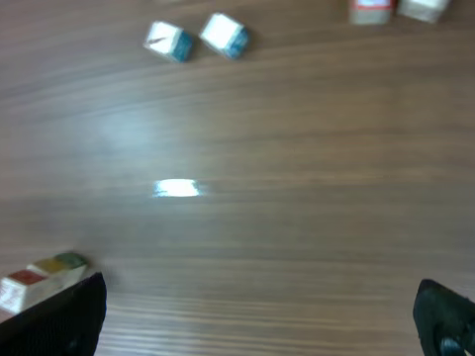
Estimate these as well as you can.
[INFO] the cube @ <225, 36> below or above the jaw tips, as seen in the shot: above
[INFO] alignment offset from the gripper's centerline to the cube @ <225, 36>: 0.04 metres left / 0.07 metres up
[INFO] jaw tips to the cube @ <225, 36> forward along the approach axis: 0.29 metres
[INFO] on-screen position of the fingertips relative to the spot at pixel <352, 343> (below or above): above
